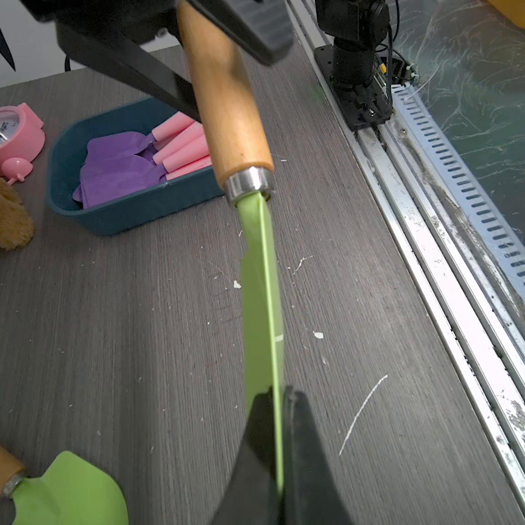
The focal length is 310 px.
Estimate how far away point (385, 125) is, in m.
0.446
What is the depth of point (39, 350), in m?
0.336
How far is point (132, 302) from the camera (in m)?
0.352
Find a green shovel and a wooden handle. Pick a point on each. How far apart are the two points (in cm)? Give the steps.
Green shovel: pixel (75, 495), depth ≈ 26.4 cm
Wooden handle: pixel (220, 81), depth ≈ 11.2 cm
Difference across the image ≈ 29.9 cm
Depth difference = 26.4 − 11.2 = 15.2 cm
Distance = √(difference across the image² + depth difference²) = √(29.9² + 15.2²) = 33.5 cm
